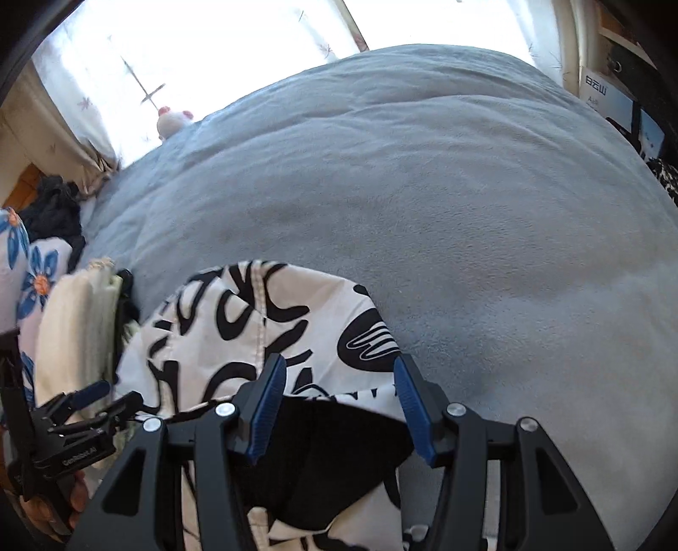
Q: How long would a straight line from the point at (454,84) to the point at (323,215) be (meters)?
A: About 0.365 metres
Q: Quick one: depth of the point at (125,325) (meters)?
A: About 0.271 metres
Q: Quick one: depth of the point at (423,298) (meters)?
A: About 0.197 metres
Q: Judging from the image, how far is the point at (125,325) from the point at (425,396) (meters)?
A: About 0.380 metres
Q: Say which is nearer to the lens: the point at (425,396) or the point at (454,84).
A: The point at (425,396)
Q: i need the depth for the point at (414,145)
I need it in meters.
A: About 0.269 metres
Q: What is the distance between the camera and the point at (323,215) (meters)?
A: About 0.256 metres
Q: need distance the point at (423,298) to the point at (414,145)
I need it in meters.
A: About 0.196 metres
